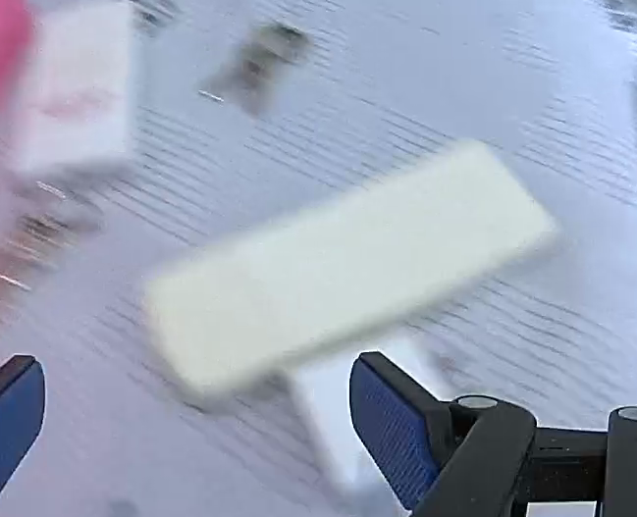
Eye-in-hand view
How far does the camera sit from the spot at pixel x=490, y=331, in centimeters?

24.0 cm.

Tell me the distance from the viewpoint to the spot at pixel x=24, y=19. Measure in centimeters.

35.5 cm.

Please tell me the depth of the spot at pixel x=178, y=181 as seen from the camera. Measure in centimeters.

29.1 cm.

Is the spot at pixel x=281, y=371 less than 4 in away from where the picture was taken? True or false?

False.

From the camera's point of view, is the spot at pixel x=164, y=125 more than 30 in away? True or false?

False.

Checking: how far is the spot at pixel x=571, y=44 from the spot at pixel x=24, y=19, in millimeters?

283 mm.

